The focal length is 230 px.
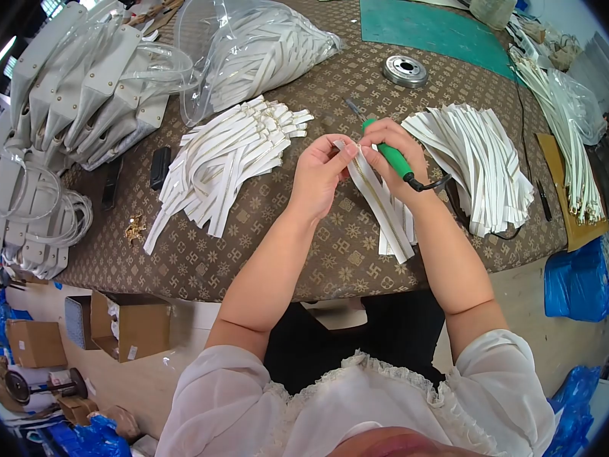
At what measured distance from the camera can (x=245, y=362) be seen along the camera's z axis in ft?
0.812

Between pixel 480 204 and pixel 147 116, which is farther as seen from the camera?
pixel 147 116

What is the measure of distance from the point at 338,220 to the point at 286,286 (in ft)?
0.461

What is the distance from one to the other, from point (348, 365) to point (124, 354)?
1.184m

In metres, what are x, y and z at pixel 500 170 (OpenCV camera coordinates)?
(0.368, -0.107, 0.314)

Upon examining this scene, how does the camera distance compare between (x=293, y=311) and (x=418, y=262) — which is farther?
(x=293, y=311)

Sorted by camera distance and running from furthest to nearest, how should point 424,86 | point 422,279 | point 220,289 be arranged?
point 424,86, point 220,289, point 422,279

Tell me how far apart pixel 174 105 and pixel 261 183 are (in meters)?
0.409

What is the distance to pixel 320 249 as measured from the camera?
1.258 feet

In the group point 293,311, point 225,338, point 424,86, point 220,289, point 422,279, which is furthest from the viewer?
point 293,311

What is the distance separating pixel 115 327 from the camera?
0.948 m

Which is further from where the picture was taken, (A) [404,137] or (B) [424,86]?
(B) [424,86]

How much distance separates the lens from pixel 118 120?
0.396 metres

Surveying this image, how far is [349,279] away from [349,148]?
0.663ft

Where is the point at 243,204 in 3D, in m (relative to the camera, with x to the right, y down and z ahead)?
(-0.113, -0.044, 0.420)

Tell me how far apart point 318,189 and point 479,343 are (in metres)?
0.285

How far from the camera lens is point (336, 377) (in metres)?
0.250

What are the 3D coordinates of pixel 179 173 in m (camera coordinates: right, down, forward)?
(-0.264, -0.116, 0.436)

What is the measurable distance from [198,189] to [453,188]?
490mm

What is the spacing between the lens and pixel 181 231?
428 millimetres

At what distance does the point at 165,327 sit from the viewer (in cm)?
115.9

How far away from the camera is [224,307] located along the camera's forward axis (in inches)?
13.02

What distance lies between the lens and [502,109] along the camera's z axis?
1.278ft
